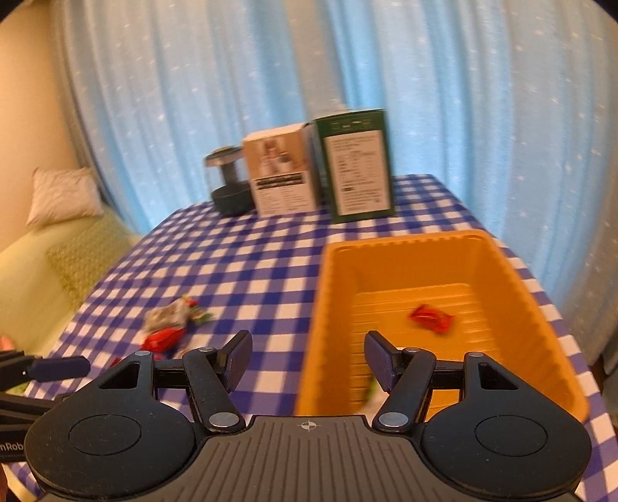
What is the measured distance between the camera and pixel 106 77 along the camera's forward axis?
891 millimetres

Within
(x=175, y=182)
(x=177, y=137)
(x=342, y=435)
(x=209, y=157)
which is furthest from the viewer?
(x=175, y=182)

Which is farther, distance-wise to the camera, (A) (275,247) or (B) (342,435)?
(A) (275,247)

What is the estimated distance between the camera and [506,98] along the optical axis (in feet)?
1.75

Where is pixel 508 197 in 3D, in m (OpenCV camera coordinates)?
(0.598, -0.209, 0.693)

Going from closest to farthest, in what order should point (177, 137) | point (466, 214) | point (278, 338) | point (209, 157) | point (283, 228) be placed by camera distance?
point (278, 338), point (466, 214), point (283, 228), point (209, 157), point (177, 137)

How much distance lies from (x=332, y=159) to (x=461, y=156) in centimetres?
48.4

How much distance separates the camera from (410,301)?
346 mm

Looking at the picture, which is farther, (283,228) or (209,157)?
(209,157)

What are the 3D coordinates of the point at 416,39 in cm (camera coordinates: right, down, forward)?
(27.2, -57.3, 51.9)

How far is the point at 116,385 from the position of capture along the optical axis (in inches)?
2.61

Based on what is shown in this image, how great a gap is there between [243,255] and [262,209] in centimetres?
17.5

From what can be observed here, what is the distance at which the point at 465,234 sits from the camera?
0.33m

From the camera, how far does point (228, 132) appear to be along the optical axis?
2.947 ft

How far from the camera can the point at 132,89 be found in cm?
93.0

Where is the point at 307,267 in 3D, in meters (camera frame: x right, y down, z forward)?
(-0.001, 0.000, 0.454)

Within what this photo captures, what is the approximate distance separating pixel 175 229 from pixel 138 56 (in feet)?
2.71

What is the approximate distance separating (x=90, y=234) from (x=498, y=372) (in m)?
1.51

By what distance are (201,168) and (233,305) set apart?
0.85m

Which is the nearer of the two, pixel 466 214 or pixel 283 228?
pixel 466 214

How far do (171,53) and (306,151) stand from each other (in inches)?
30.06

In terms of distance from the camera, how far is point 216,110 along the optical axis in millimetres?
865

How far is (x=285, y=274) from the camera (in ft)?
1.47
